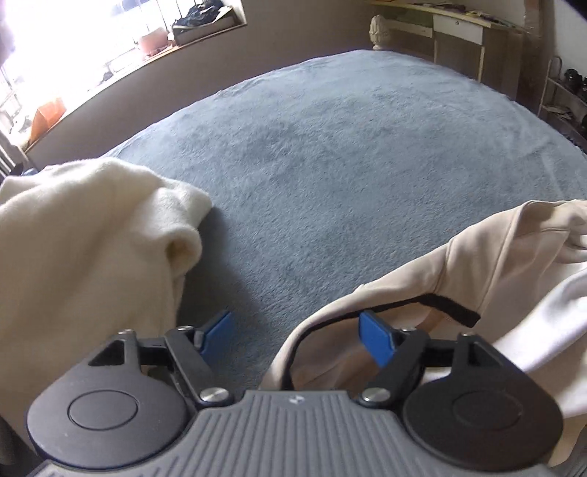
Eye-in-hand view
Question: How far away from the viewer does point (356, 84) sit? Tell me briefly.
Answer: Roughly 56.2 centimetres from the viewpoint.

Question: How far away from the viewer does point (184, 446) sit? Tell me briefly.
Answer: Roughly 4.4 centimetres from the viewpoint.

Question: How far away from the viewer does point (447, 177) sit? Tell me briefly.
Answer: Roughly 34.1 centimetres from the viewpoint.

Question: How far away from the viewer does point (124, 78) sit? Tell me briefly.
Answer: Roughly 96.7 centimetres from the viewpoint.

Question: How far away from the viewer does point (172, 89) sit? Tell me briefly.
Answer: Roughly 111.7 centimetres from the viewpoint.

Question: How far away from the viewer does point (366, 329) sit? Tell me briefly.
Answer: Roughly 12.1 centimetres from the viewpoint.

